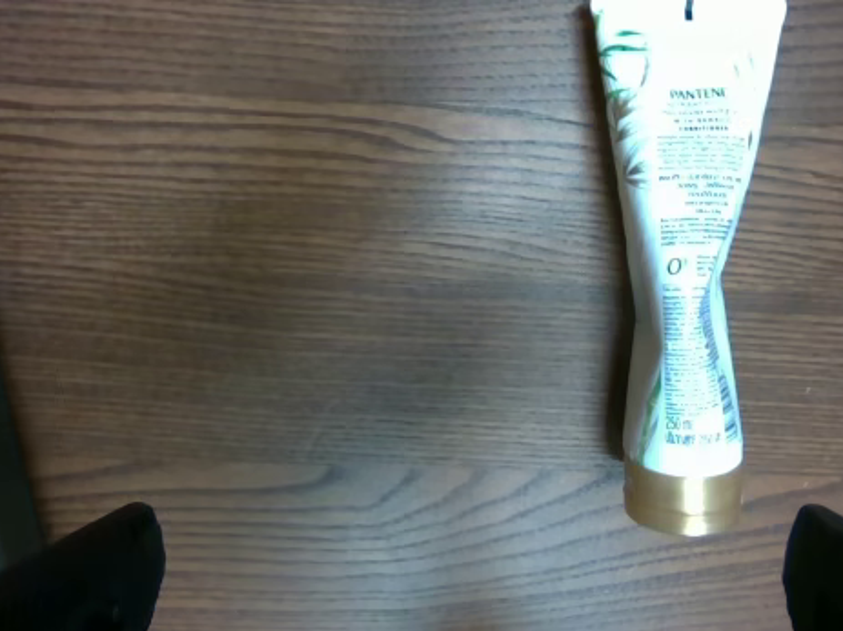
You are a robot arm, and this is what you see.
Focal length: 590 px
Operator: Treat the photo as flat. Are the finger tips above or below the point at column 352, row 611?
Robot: above
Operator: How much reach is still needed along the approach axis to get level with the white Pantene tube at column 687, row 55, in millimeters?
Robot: 173 millimeters
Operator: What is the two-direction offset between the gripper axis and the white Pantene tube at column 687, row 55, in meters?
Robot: 0.084 meters to the right, 0.068 meters up
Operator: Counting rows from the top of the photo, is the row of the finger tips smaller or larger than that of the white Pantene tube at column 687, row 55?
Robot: larger
